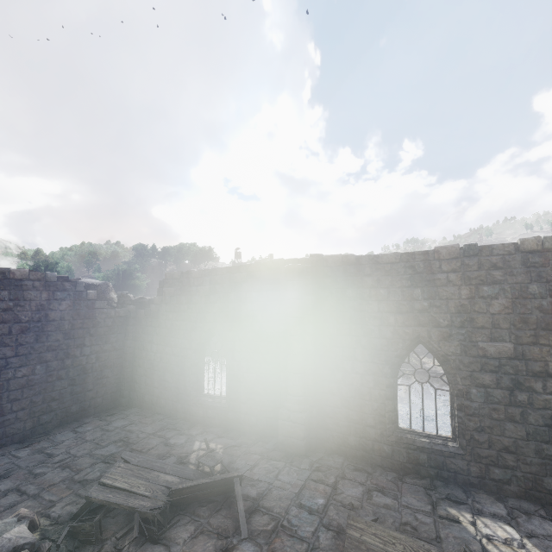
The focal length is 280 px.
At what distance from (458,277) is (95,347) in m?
15.3

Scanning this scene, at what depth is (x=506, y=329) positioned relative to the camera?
7.77 meters

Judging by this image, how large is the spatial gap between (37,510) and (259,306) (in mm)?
8422

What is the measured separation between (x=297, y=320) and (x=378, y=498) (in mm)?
5436

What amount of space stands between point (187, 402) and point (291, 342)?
20.5 ft

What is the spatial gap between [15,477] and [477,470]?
44.8 feet

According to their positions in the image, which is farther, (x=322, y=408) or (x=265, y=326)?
(x=265, y=326)

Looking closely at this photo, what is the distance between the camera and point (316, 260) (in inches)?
408

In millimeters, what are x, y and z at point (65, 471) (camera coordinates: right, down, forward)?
(-6670, 6204, 8766)

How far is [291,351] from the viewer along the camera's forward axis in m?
10.0

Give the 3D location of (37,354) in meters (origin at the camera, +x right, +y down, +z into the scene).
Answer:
(-9.63, 3.19, 11.15)

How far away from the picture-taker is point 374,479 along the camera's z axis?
26.8 feet

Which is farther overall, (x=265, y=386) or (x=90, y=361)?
(x=90, y=361)

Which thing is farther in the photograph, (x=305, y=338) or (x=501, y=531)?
(x=305, y=338)

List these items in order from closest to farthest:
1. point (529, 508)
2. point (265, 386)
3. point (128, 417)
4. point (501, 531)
point (501, 531)
point (529, 508)
point (265, 386)
point (128, 417)

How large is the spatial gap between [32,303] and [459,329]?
50.9 feet

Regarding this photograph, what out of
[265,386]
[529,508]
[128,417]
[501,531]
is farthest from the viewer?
[128,417]

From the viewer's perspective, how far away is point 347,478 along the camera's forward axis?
8219 millimetres

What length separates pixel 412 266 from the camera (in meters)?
8.97

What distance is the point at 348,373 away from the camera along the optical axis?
9.59 m

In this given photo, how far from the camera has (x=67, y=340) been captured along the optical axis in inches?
477

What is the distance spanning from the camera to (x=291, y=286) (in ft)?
33.2

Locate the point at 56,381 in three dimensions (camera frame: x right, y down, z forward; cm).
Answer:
(-930, 448, 1170)
